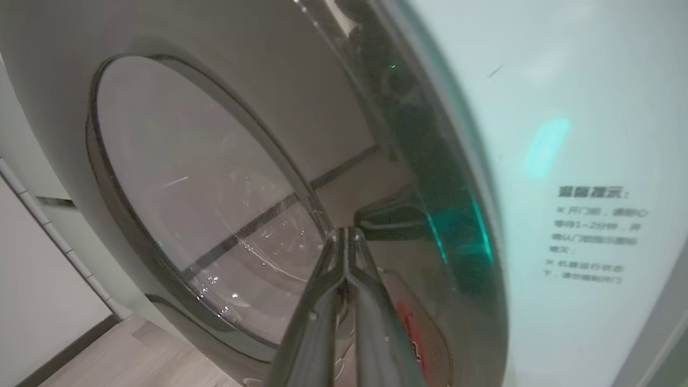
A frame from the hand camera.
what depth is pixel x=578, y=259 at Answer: Its depth is about 13.3 cm.
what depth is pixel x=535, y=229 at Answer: Its depth is about 13.5 cm.
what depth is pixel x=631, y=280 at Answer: Its depth is about 12.8 cm.
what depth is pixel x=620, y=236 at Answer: Its depth is about 12.0 cm.
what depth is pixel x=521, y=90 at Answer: Its depth is about 10.9 cm.
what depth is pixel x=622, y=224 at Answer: Its depth is about 11.7 cm.
